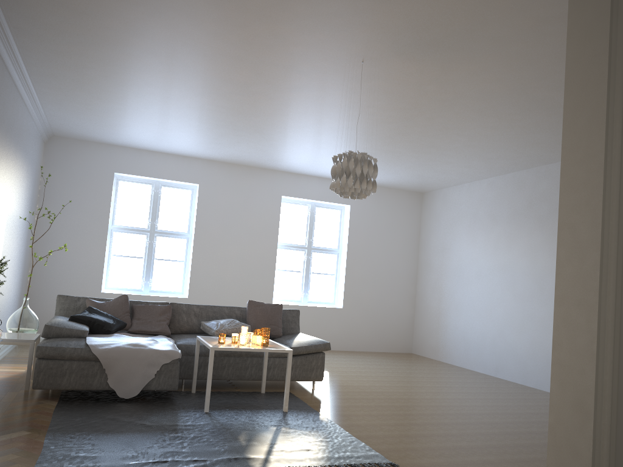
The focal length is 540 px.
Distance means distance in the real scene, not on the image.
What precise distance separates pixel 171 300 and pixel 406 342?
4.02 m

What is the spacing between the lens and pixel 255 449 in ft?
11.0

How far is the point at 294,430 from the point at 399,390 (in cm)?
219

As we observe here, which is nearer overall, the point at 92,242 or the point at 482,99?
the point at 482,99

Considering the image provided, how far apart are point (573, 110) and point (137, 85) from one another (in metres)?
4.46

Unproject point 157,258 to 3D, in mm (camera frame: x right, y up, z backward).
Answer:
(-2306, -251, -8096)

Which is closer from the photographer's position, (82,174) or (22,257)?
(22,257)

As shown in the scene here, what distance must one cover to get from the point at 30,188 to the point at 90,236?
1.15 m

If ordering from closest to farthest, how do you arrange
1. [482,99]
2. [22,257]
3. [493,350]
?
1. [482,99]
2. [22,257]
3. [493,350]

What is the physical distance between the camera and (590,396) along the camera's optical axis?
1354 millimetres

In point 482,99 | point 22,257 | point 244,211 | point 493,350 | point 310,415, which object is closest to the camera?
point 310,415

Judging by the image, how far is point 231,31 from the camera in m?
3.83

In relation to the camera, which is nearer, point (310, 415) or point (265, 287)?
point (310, 415)

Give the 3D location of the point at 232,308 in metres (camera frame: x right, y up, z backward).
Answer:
(-0.87, -0.73, -5.94)

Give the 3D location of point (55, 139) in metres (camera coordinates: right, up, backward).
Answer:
(-3.53, 1.41, -7.44)

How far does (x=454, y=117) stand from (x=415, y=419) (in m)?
2.87

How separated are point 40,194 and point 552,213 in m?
6.70

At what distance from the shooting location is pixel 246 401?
4.63 meters

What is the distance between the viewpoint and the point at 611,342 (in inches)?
53.2

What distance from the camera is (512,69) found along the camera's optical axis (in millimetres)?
4062

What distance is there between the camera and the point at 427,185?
8.78m

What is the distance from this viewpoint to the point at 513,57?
3.87 m

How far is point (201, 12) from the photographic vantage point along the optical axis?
358 centimetres
